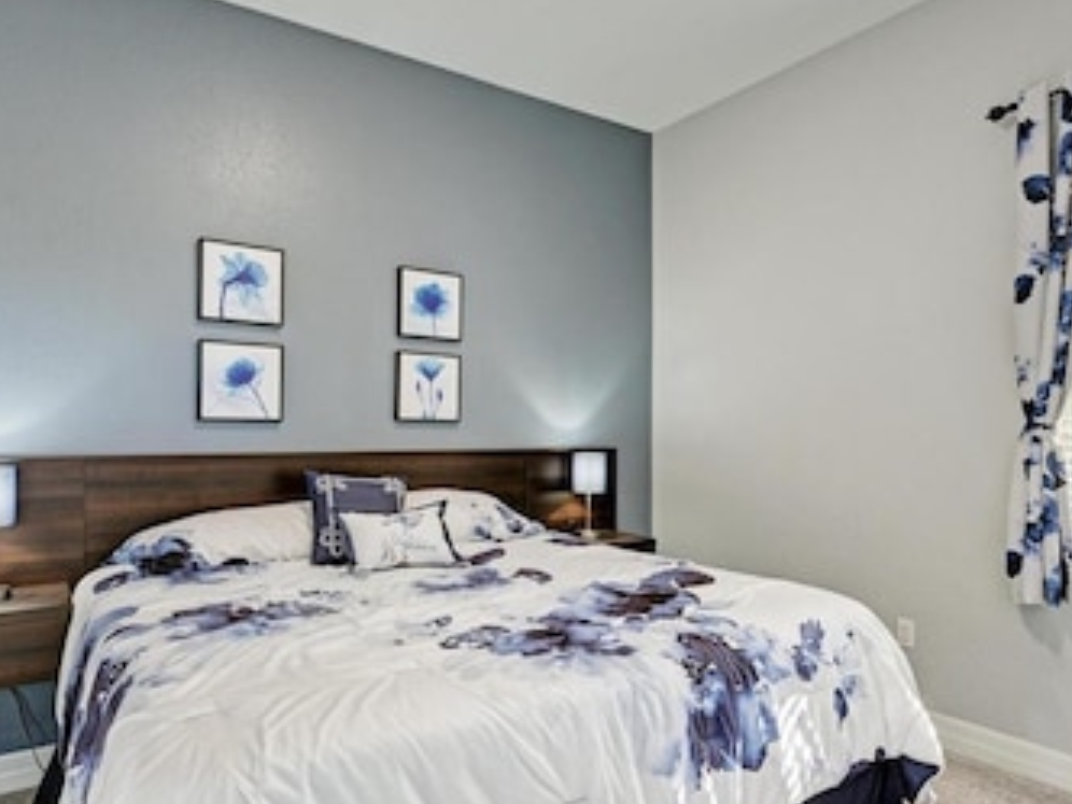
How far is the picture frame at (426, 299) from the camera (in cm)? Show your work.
Edge pixels: (430, 268), (430, 340)
Actual size ≈ 32.5 cm
Size in pixels = 340 - 268 = 72 px
Focal length ≈ 840 px
Distance = focal length * actual size / size in pixels = 840 * 32.5 / 72 = 379.2 cm
